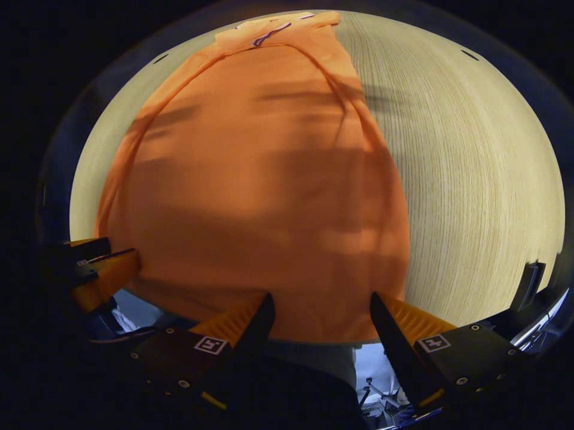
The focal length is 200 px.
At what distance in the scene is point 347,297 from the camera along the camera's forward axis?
123mm

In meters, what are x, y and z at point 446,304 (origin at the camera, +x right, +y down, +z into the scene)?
(0.129, 0.086, 0.102)

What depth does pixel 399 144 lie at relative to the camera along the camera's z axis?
0.122 meters

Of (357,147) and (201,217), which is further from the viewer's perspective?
(201,217)

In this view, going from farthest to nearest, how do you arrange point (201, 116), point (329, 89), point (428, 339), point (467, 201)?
point (201, 116), point (329, 89), point (467, 201), point (428, 339)

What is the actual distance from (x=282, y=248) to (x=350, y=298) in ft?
0.213

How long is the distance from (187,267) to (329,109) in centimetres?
18.8

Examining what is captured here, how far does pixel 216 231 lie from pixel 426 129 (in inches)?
7.77

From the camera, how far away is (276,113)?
0.136 m

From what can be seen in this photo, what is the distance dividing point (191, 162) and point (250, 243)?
0.317ft

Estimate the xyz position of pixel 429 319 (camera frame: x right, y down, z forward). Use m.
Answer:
(0.083, 0.073, 0.076)

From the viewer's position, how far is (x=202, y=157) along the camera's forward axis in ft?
0.480

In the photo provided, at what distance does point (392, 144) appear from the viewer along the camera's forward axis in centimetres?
12.3

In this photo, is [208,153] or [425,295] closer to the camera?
[425,295]

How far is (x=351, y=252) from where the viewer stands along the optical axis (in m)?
0.123

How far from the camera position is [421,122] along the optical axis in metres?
0.118

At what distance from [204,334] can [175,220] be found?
10.9 centimetres

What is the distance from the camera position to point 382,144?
0.121 m

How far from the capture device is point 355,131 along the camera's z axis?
0.124 m

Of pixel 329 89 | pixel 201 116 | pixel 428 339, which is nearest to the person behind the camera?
pixel 428 339

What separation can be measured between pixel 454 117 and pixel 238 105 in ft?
0.682

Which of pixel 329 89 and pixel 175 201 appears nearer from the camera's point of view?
pixel 329 89

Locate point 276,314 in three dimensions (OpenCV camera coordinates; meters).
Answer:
(-0.011, 0.089, 0.134)
